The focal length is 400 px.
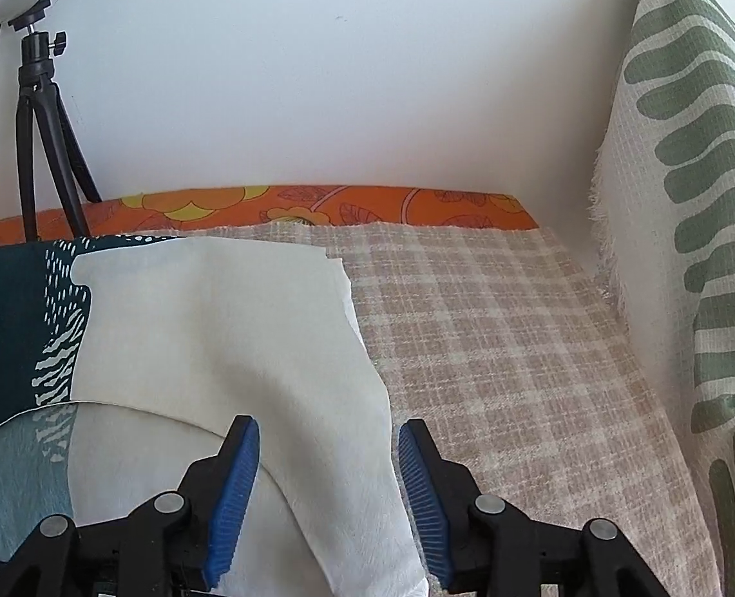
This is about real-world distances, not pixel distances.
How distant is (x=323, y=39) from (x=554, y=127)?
276 mm

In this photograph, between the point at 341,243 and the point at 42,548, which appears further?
the point at 341,243

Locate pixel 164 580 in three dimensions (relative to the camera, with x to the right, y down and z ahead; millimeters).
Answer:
(-33, 47, 47)

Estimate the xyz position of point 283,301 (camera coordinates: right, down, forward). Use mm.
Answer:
(-42, 1, 194)

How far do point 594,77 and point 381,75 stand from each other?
25.5cm

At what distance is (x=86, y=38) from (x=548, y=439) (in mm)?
484

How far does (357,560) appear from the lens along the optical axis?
11.6 cm

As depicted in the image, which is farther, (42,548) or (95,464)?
(95,464)

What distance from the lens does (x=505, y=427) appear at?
0.231 metres

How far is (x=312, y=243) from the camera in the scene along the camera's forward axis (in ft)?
1.065

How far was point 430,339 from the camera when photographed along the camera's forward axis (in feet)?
0.900

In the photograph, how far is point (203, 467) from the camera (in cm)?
8.4

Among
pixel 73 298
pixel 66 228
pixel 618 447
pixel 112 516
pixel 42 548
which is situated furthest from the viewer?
pixel 66 228

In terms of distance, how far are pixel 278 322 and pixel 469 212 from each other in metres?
0.304

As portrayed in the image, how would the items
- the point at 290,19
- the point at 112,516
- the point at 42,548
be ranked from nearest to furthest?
the point at 42,548, the point at 112,516, the point at 290,19

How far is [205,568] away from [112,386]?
12.4 cm

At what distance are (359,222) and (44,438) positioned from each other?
31.2cm

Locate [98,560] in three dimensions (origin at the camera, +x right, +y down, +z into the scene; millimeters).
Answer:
(-51, 51, 51)

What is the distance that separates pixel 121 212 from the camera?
13.35 inches

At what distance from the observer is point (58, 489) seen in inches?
4.35

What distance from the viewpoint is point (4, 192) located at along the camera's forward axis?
11.61 inches

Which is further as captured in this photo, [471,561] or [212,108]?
[212,108]

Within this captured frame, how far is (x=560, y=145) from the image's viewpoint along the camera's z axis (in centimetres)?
41.9
